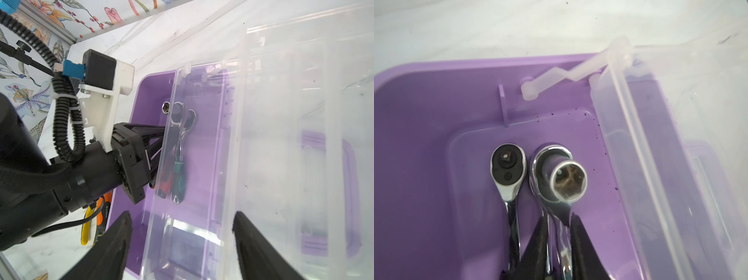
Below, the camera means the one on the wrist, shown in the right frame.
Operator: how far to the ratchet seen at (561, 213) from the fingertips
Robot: ~0.8 centimeters
